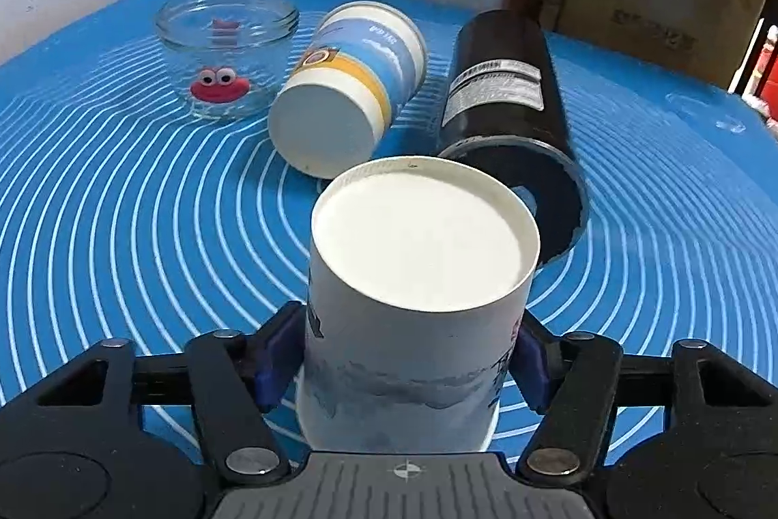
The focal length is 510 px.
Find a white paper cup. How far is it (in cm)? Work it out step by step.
Pixel: (422, 247)
Edge pixels: (308, 298), (521, 315)
Size in pixels = √((521 − 308)² + (315 − 298)²) = 214 px
Physical size ≈ 4.2 cm
Depth = focal length × physical size ÷ size in pixels = 510 × 4.2 ÷ 214 = 10.0 cm
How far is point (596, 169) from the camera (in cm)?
29.7
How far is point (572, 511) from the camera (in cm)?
4.8
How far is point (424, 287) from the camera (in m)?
0.09
